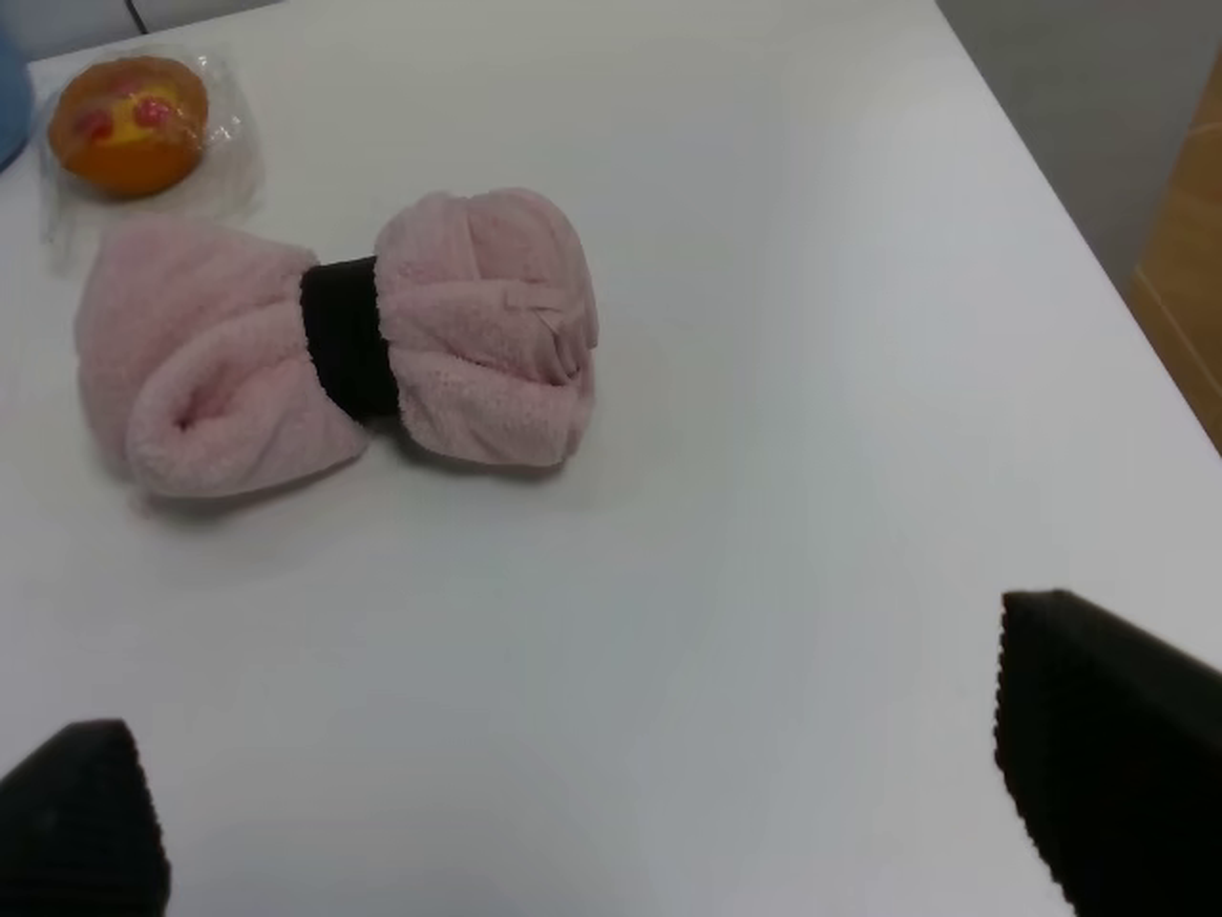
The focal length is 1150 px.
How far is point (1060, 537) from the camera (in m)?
0.373
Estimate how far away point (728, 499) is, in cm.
39.6
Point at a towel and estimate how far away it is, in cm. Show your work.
Position in the image: (478, 325)
Edges: (79, 363), (597, 325)
Size in pixels = sqrt((597 - 79)**2 + (363 - 325)**2) = 519 px
True size ~ 17.2 cm
Depth = focal length * true size / size in pixels = 1150 * 17.2 / 519 = 38.1 cm
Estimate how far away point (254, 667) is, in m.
0.373
